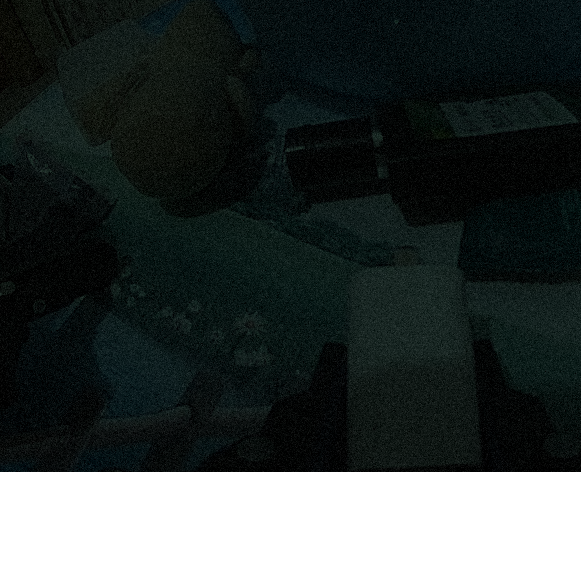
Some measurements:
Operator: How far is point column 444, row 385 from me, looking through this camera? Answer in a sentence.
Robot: The camera is 0.088 meters from point column 444, row 385.
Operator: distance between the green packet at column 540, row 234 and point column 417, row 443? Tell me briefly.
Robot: Looks like 0.084 meters.
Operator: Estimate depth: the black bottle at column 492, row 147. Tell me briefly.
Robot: Close to 0.135 meters.
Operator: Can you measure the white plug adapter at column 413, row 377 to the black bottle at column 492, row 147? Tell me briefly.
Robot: Roughly 0.079 meters in a straight line.
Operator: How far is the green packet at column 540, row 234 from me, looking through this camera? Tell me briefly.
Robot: About 0.134 meters from the camera.
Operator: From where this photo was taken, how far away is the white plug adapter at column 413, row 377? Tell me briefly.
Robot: 0.091 meters.
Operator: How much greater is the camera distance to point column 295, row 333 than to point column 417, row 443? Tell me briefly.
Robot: By about 0.062 meters.
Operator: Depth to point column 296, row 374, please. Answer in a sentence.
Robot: Its depth is about 0.136 meters.
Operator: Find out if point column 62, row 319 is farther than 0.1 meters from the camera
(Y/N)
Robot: Y
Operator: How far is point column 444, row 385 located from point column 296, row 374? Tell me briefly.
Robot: Estimated: 0.057 meters.
